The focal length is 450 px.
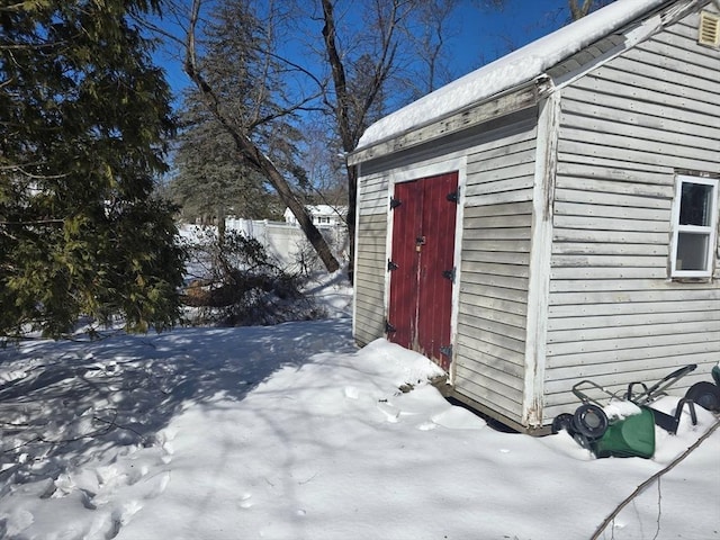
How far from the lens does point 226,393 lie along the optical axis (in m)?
4.92

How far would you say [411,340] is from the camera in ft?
17.6

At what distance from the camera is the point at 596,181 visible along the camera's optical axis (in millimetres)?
3752

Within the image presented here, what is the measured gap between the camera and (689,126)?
13.6 feet

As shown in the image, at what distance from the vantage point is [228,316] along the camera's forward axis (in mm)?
10156

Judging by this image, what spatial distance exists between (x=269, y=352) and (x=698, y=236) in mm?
5379

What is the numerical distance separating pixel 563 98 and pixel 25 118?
385cm

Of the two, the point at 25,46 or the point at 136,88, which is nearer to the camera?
the point at 25,46

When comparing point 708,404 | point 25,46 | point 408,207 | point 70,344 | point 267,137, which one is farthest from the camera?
point 267,137

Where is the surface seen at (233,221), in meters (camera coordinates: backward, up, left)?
(-21.77, 2.37, 6.14)

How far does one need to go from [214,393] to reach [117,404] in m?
0.95

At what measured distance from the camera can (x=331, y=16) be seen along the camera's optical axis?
12.5m

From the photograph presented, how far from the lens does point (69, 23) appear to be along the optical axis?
9.73 ft

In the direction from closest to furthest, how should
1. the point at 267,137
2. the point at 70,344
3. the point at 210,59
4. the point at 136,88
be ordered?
the point at 136,88 → the point at 70,344 → the point at 210,59 → the point at 267,137

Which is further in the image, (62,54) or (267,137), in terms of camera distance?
(267,137)

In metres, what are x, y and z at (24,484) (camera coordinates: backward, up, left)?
(-3.21, -1.53, 2.40)

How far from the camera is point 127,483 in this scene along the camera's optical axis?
3229 mm

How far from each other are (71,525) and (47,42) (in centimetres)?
306

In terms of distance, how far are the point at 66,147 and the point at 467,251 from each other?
11.1 ft

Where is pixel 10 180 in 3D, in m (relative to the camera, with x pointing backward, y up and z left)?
(-2.79, 0.56, 2.17)

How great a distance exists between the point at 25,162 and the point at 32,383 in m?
3.36

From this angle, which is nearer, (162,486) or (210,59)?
(162,486)

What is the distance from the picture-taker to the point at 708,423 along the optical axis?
3672 millimetres
